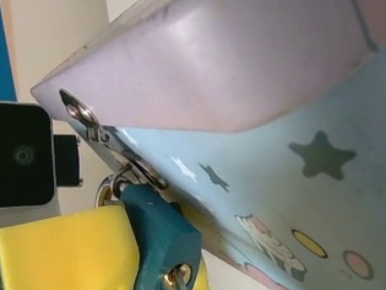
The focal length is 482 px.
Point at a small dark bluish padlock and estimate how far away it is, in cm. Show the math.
Location: (162, 241)
Endpoints: (140, 253), (201, 245)
Size in the image = √((201 - 140)² + (253 - 245)²) = 62 px
True size ≈ 1.4 cm
Distance = focal length · true size / size in the image = 482 · 1.4 / 62 = 10.9 cm
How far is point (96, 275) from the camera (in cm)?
10.7
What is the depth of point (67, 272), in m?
0.109
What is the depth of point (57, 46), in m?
0.682
